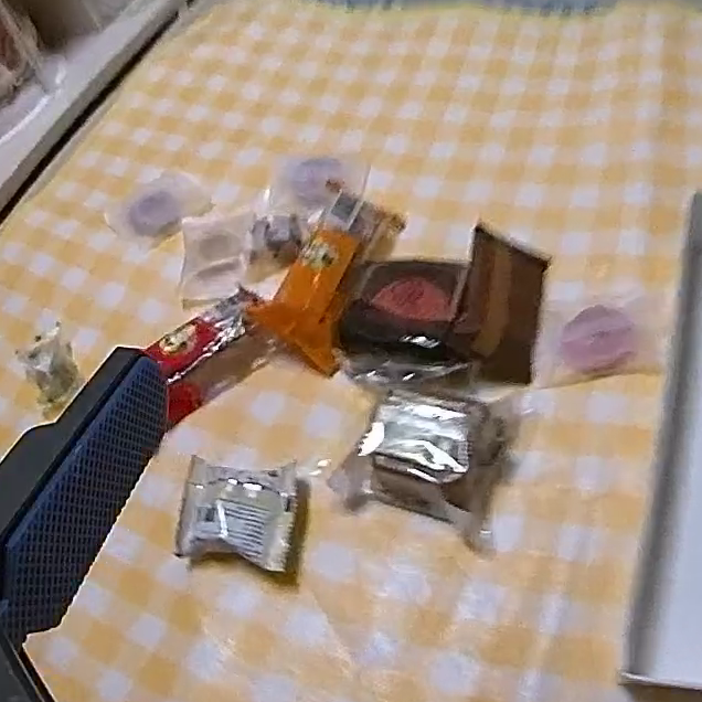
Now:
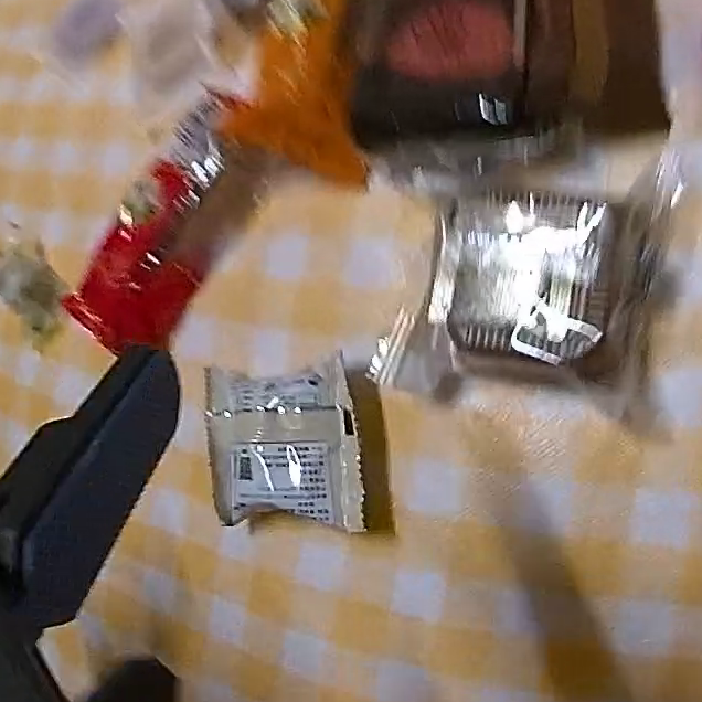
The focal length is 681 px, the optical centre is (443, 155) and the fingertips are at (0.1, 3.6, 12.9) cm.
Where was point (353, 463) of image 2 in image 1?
[285, 529]
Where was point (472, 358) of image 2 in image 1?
[382, 476]
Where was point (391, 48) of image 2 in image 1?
[372, 293]
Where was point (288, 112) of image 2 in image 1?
[297, 314]
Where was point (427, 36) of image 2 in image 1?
[397, 292]
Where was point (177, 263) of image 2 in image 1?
[189, 386]
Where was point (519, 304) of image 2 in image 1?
[418, 445]
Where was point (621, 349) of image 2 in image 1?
[472, 493]
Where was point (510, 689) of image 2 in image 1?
out of view
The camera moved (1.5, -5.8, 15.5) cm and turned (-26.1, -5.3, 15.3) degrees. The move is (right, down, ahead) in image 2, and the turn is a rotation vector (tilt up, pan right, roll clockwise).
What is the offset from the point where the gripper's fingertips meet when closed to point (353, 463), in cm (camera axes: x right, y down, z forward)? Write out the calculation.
Same point in image 1: (285, 529)
Lens distortion: too large to triangulate
Depth by eye ≈ 22.6 cm
Right of the camera ≈ -3.3 cm
Down from the camera ≈ 11.1 cm
Offset = (right, down, depth) − fingertips = (-3.3, 11.1, 22.6) − (0.1, 3.6, 12.9) = (-3.4, 7.5, 9.7) cm
Between the fingers? no
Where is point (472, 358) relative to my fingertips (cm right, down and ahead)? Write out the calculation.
Same point in image 1: (382, 476)
Lens distortion: too large to triangulate
Depth by eye ≈ 21.7 cm
Right of the camera ≈ 1.0 cm
Down from the camera ≈ 6.7 cm
Offset = (right, down, depth) − fingertips = (1.0, 6.7, 21.7) − (0.1, 3.6, 12.9) = (0.9, 3.1, 8.8) cm
Between the fingers? no
